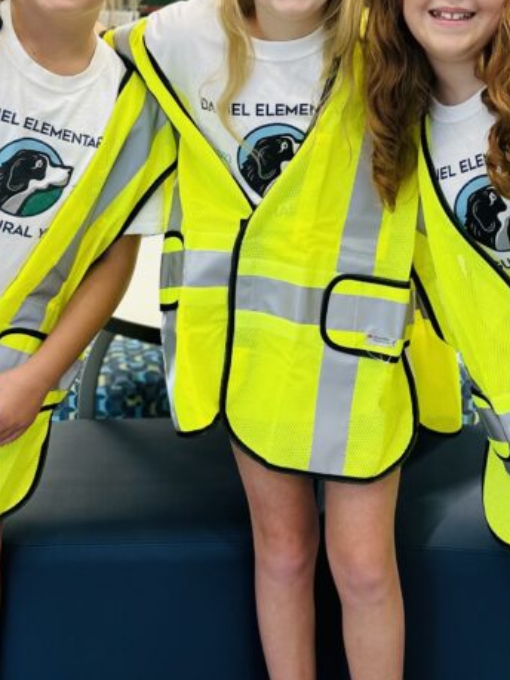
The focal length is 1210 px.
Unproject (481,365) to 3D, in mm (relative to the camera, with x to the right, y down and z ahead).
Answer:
(300, 32, 1608)

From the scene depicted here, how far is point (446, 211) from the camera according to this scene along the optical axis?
155 centimetres

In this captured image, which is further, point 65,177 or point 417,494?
point 417,494

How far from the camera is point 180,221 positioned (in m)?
1.69

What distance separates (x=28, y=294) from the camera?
1.70m

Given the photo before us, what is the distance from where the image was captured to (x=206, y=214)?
5.37 feet

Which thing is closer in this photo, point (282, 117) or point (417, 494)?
point (282, 117)

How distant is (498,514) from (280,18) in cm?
78

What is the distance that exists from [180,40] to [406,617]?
0.94 m

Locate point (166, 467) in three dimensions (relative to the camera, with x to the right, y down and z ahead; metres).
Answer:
(-0.15, 0.21, 2.06)

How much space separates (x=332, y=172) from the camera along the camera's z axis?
158 cm

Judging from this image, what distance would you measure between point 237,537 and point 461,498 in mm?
361

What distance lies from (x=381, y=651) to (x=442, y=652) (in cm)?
21

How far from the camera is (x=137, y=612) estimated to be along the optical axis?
1.93m

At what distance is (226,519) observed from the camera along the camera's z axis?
75.5 inches

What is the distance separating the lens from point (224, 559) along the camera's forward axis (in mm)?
1898

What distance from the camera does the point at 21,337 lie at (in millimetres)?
1721

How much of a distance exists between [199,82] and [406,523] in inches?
29.8

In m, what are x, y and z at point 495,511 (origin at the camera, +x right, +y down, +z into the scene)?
(0.35, 0.25, 1.80)

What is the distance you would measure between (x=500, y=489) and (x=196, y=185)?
626 mm
